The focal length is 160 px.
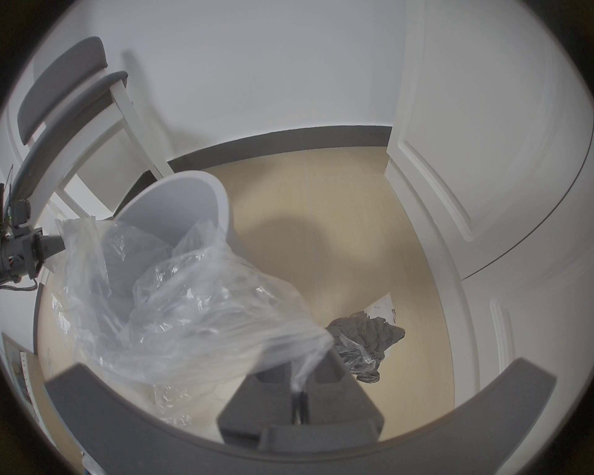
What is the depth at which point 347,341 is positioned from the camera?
0.449 ft

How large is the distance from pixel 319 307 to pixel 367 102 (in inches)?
26.36

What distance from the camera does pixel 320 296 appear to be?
12.02 inches

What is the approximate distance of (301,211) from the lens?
430 millimetres

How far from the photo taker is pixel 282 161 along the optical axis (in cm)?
57.4

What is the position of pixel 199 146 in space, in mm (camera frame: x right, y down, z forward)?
(-410, -382, 548)

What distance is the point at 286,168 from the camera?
547mm

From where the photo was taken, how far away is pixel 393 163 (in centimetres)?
40.4

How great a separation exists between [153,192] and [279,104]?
509mm

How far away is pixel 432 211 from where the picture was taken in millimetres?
261

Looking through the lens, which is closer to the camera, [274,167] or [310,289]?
[310,289]

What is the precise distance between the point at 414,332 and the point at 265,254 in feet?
1.186

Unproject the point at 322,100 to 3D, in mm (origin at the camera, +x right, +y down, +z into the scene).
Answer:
(86, -473, 447)

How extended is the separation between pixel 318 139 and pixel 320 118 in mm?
85

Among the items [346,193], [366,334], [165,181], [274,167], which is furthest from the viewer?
[274,167]

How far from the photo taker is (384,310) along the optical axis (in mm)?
227

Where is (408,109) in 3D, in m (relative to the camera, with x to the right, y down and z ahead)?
(0.251, -0.288, 0.254)

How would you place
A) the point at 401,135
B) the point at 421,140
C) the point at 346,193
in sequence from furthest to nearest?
1. the point at 346,193
2. the point at 401,135
3. the point at 421,140

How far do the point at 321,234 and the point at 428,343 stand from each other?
0.332 metres

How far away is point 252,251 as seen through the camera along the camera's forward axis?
1.239 feet

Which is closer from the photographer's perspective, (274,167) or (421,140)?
(421,140)

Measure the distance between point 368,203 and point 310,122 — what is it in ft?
1.224
